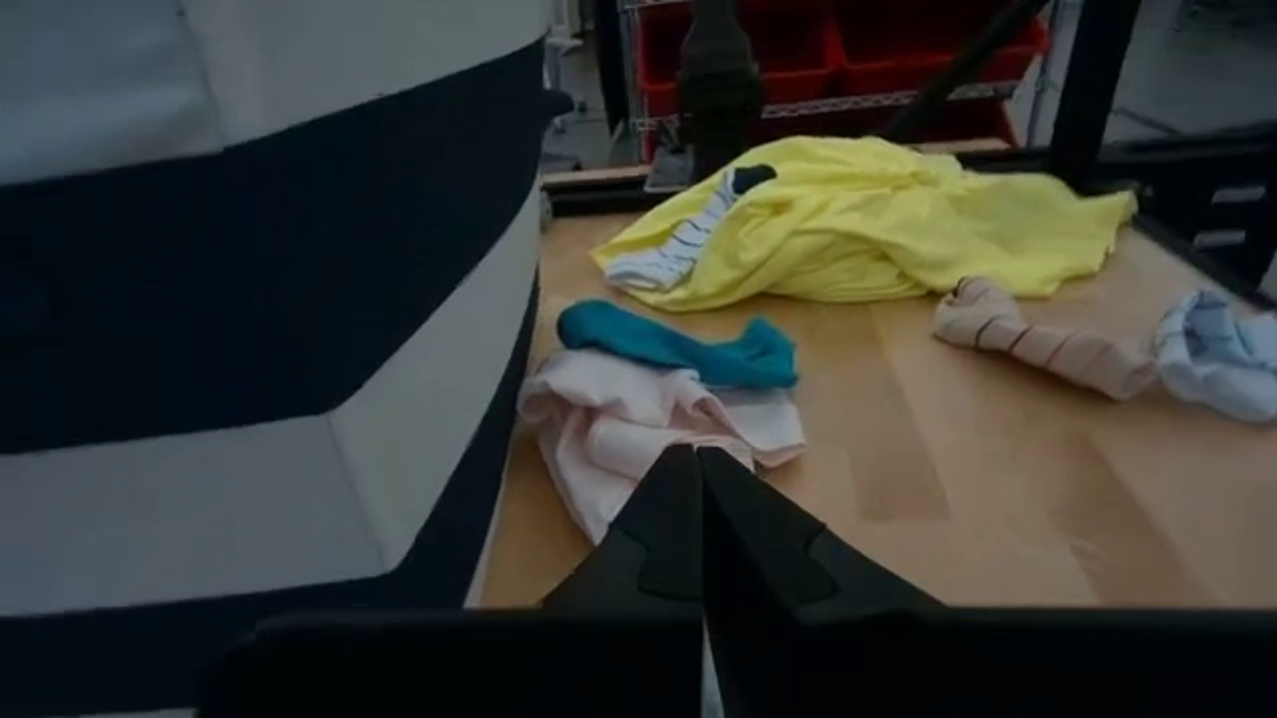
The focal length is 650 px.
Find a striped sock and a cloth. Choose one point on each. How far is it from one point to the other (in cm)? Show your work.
Striped sock: at (982, 322), depth ≈ 42.5 cm
Cloth: at (874, 222), depth ≈ 49.9 cm
Offset in the image plane ≈ 9.4 cm
Depth offset = 49.9 − 42.5 = 7.4 cm
Total distance = √(offset in the image plane² + depth offset²) = √(9.4² + 7.4²) = 12.0 cm
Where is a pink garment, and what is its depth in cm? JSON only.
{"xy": [609, 407], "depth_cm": 35.0}
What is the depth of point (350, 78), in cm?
14.9
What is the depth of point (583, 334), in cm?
36.6
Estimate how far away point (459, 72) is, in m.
0.21
